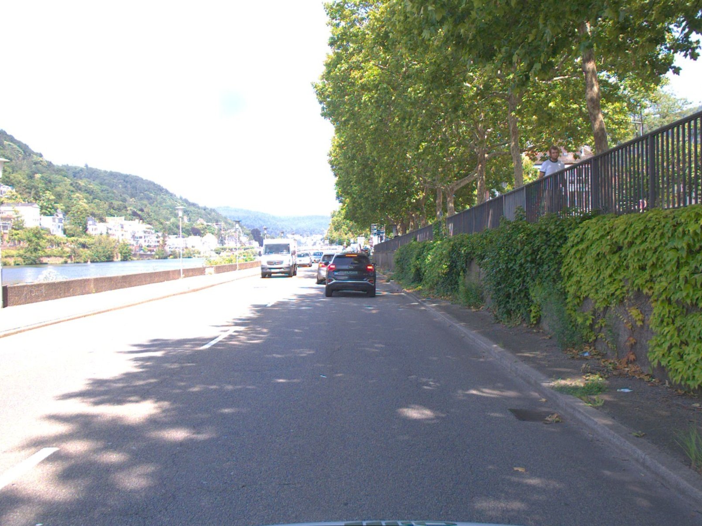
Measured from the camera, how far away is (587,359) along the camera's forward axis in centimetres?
926

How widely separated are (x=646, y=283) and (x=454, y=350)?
154 inches

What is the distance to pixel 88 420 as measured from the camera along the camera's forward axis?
6.40m

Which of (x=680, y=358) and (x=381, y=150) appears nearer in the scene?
(x=680, y=358)

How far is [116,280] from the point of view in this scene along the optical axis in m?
30.0

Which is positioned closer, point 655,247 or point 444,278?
point 655,247

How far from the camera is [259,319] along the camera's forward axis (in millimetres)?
16223

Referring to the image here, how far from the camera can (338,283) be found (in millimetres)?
24340

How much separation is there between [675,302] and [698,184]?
1.22 metres

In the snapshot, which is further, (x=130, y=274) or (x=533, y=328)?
(x=130, y=274)

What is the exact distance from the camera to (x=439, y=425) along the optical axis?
649 centimetres

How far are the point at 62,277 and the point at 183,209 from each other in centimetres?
1421

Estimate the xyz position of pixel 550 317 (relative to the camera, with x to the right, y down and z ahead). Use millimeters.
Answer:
(2867, 741, 10135)

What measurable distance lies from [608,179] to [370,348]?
4400mm

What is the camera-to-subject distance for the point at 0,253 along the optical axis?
65.1 feet

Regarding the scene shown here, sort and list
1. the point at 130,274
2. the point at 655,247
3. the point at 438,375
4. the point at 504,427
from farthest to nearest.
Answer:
the point at 130,274
the point at 438,375
the point at 655,247
the point at 504,427

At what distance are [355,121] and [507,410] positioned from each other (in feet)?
100

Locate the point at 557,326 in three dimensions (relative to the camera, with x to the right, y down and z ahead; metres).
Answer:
(2.94, 0.86, 10.04)

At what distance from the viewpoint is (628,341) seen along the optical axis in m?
8.72

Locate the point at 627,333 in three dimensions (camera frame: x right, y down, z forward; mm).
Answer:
(3496, 855, 8913)

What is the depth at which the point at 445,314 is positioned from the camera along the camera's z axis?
1677 centimetres

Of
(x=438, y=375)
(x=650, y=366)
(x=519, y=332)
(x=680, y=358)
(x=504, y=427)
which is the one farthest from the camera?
(x=519, y=332)

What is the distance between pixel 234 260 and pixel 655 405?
63.7 m
